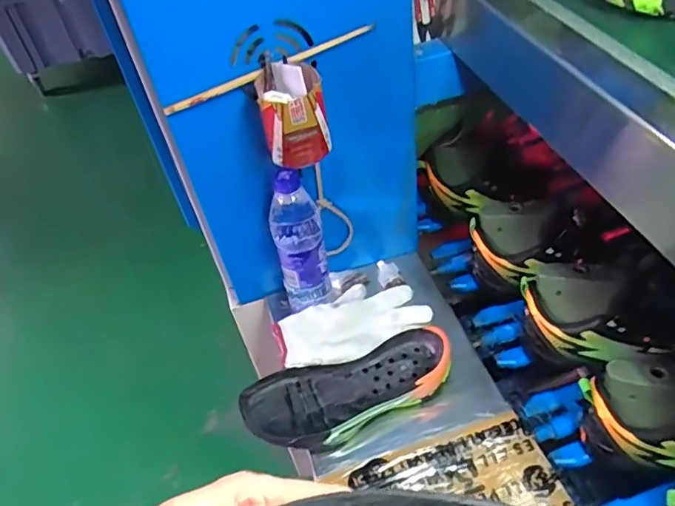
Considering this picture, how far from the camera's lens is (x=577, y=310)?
2.147 ft

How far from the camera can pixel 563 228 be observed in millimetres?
719

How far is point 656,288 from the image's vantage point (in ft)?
2.055

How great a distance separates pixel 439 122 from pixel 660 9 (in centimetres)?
31.8

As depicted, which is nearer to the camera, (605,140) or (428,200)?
(605,140)

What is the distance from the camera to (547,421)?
0.676m

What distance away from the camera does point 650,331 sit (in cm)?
64.0

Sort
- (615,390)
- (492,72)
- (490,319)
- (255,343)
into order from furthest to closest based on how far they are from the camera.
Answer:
1. (255,343)
2. (490,319)
3. (492,72)
4. (615,390)

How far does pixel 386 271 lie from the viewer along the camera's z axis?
31.55 inches

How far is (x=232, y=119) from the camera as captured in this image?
24.94 inches

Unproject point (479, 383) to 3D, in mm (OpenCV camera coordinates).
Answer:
(169, 156, 671)

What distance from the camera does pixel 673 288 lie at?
62.5 cm

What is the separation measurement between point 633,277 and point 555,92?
0.248 m

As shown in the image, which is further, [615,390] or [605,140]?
[605,140]

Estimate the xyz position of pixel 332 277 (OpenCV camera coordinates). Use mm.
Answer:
(-7, 35, 799)

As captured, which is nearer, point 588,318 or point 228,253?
point 588,318

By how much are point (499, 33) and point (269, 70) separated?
0.948ft

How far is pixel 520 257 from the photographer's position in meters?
0.751

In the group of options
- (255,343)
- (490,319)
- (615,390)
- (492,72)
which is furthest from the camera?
(255,343)

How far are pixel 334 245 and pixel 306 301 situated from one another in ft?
0.285

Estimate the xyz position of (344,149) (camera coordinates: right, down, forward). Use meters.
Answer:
(0.009, -0.133, 0.718)

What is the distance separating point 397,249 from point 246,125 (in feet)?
0.959

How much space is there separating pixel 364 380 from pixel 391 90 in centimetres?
34.5
